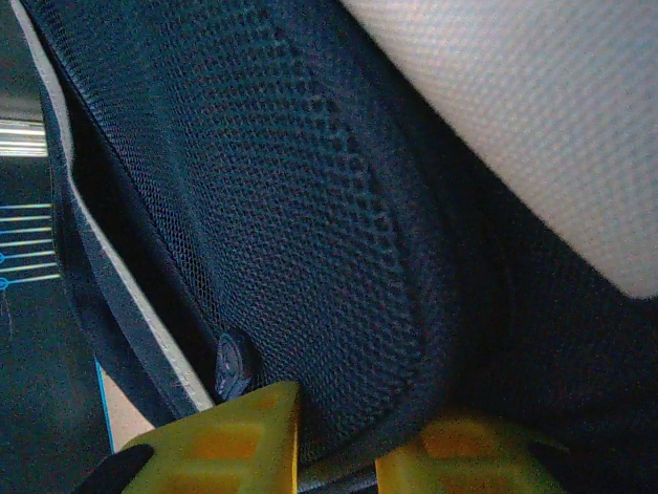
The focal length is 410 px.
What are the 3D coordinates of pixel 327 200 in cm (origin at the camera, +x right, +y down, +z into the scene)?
(0.0, -0.8, 7.3)

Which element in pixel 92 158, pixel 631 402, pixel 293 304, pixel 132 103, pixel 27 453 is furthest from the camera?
pixel 27 453

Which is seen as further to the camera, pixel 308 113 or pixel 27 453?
pixel 27 453

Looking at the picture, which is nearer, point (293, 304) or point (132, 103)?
point (293, 304)

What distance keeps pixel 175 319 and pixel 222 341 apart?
0.088 ft

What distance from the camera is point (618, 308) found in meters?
0.063

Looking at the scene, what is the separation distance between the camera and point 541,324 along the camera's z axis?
0.070 m

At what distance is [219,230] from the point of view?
9.8 cm

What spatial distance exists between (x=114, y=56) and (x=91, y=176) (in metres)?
0.046

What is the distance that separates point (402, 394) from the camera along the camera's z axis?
0.070m

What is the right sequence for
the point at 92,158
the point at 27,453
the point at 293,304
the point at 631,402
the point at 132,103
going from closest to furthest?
the point at 631,402, the point at 293,304, the point at 132,103, the point at 92,158, the point at 27,453

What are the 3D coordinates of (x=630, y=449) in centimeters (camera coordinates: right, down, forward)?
(4.8, 3.2, 6.4)

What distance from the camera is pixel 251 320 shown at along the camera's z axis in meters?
0.099

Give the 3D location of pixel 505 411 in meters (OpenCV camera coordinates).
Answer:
(0.033, 0.031, 0.076)

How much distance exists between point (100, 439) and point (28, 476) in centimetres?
8.9

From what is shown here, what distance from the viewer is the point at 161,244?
0.124 meters

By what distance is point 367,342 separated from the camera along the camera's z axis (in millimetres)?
74

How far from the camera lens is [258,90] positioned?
0.076m

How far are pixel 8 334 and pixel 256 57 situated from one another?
677 millimetres

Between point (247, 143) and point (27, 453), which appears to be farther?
point (27, 453)

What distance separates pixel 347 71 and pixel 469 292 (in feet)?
0.133

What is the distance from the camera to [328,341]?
82mm
